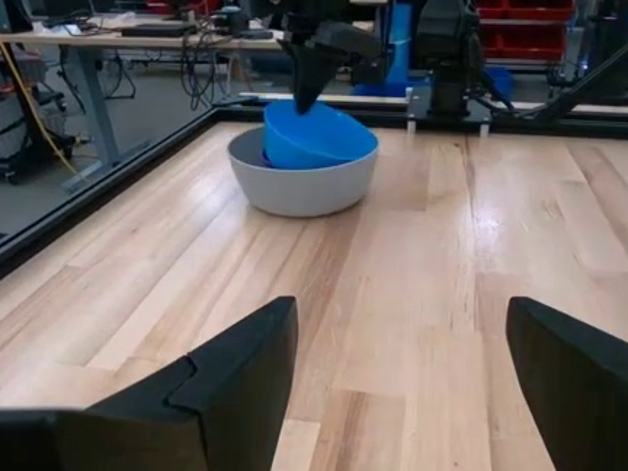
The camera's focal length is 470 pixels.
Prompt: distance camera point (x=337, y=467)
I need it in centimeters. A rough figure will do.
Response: In camera coordinates, point (x=337, y=467) has a depth of 25 centimetres.

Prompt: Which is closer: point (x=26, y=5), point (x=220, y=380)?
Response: Between point (x=26, y=5) and point (x=220, y=380), the lens is nearest to point (x=220, y=380).

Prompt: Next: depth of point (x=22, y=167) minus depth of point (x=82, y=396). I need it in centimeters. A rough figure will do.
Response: The depth of point (x=22, y=167) exceeds that of point (x=82, y=396) by 272 centimetres.

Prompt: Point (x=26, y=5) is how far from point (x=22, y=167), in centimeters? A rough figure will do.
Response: Point (x=22, y=167) and point (x=26, y=5) sit about 96 centimetres from each other.

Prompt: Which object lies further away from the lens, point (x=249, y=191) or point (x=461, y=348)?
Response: Of point (x=249, y=191) and point (x=461, y=348), the more remote from the camera is point (x=249, y=191).

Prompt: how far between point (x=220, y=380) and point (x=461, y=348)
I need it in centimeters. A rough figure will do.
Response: Point (x=461, y=348) lies at a distance from point (x=220, y=380) of about 27 centimetres.

